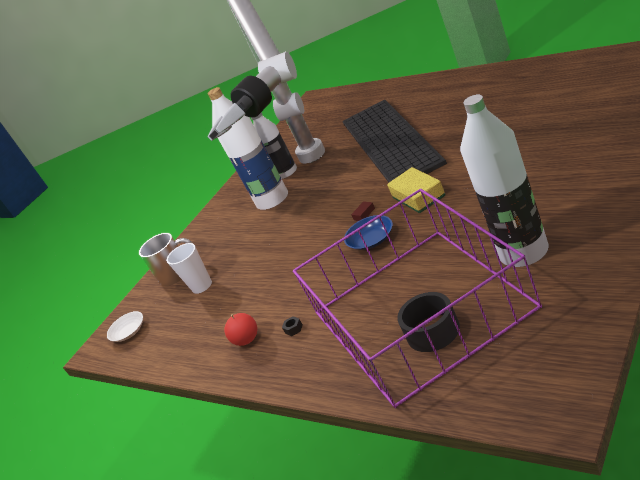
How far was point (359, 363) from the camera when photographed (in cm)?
125.6

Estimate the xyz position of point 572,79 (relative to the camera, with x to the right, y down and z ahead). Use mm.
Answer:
(581, -369, 1716)

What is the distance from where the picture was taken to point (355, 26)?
181.89 inches

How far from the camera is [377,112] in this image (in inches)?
77.06

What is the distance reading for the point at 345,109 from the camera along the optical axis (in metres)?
2.096

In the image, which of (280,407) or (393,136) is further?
(393,136)

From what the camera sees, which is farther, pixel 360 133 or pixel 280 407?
pixel 360 133

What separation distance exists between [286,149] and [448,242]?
62.2cm

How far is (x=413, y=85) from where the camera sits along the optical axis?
6.687ft

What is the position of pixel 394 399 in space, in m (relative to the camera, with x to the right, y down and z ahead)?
(0.117, 0.250, 1.168)

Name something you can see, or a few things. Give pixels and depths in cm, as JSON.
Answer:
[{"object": "keyboard", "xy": [392, 141], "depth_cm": 180.3}, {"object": "nut", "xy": [292, 326], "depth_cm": 139.0}]

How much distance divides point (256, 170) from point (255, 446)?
848 mm

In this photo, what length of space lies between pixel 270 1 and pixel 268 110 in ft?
2.843

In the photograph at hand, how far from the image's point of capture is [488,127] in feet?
3.804

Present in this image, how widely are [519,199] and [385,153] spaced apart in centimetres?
59.3

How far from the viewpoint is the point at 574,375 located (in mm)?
1064

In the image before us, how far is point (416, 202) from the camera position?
60.11 inches

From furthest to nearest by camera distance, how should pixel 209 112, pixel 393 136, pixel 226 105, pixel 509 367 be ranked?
pixel 209 112, pixel 393 136, pixel 226 105, pixel 509 367
